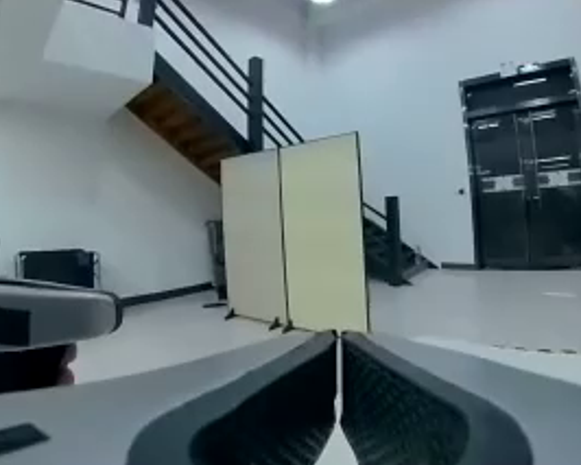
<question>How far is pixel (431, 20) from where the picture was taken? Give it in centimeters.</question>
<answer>approximately 487.5 centimeters</answer>
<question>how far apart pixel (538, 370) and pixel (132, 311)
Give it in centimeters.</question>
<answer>approximately 437.6 centimeters</answer>
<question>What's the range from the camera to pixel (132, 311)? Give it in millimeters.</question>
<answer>approximately 4106 millimeters</answer>
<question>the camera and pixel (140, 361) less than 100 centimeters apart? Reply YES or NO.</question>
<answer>NO</answer>
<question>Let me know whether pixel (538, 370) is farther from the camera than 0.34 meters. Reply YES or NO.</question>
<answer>YES</answer>
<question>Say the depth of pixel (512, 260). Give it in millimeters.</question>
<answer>approximately 4632 millimeters</answer>
